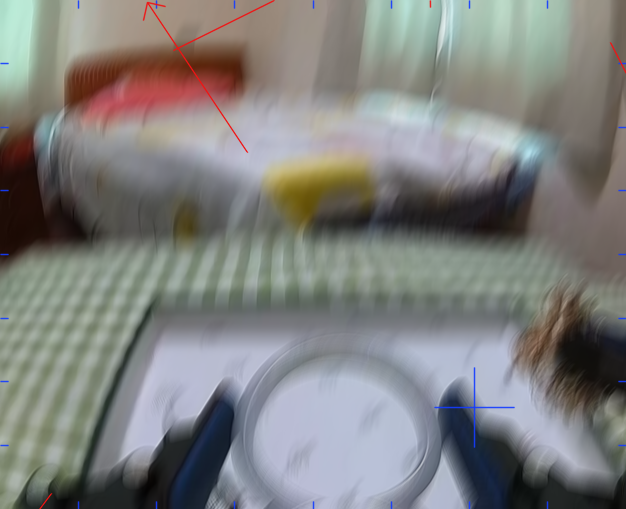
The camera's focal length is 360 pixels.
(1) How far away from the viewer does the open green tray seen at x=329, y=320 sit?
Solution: 29.6 centimeters from the camera.
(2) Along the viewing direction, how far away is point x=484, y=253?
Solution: Maybe 52.3 centimeters.
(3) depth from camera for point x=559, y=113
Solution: Roughly 123.2 centimeters.
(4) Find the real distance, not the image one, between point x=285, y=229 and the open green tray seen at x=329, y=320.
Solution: Around 23.5 centimeters.
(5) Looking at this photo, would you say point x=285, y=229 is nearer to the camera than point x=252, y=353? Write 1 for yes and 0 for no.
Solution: 0
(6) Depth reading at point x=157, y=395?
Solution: About 23.4 centimeters from the camera.
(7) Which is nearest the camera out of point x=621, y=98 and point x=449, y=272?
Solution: Should be point x=449, y=272.
